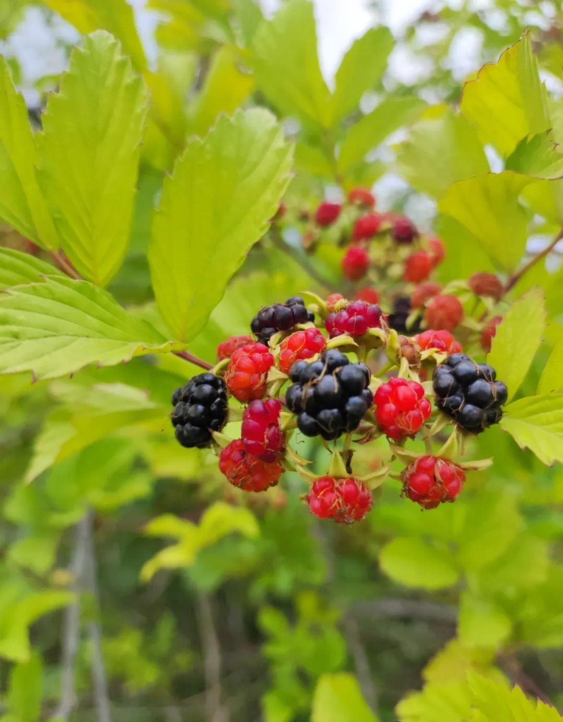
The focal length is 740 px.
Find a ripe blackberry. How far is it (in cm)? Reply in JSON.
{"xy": [329, 395], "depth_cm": 11.1}
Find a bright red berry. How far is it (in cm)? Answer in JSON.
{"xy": [339, 500], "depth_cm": 12.1}
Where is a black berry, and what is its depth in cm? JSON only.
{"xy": [199, 409], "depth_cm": 12.8}
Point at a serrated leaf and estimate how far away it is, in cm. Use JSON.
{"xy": [94, 156], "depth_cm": 13.3}
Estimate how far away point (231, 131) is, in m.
0.14
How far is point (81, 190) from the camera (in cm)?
13.5
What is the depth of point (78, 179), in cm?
13.4
